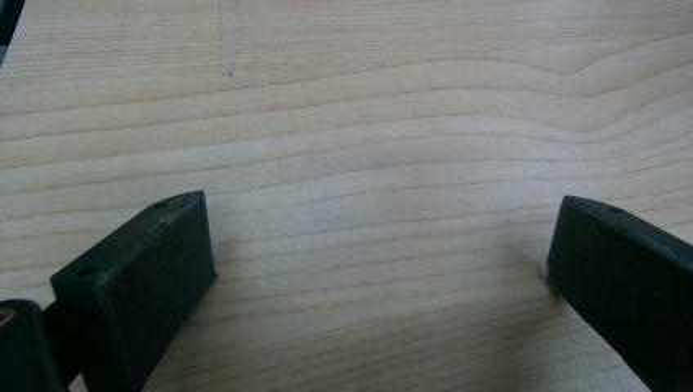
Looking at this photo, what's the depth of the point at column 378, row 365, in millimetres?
It's 87 mm away.
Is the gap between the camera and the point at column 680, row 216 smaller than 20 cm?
Yes
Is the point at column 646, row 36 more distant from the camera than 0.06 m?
Yes
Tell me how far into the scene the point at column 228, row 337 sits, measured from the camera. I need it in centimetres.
Close to 9.0 cm.
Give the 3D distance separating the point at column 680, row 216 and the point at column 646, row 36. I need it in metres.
Somewhere around 0.076 m.
